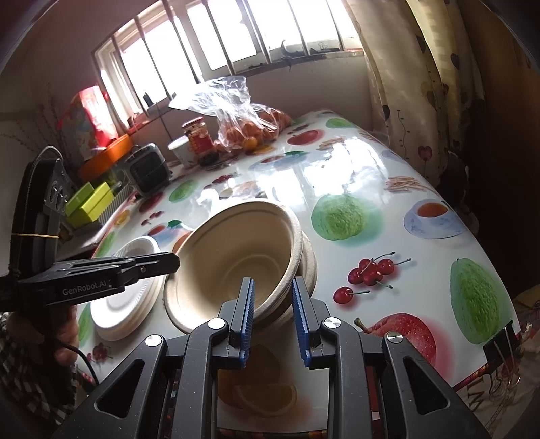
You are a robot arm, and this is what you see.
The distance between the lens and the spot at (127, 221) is 478 mm.
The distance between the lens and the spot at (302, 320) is 81 mm.
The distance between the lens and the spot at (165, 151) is 801 mm.
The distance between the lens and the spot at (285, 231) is 173 mm.
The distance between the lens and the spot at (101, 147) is 600 mm.
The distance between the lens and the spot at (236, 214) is 205 mm.
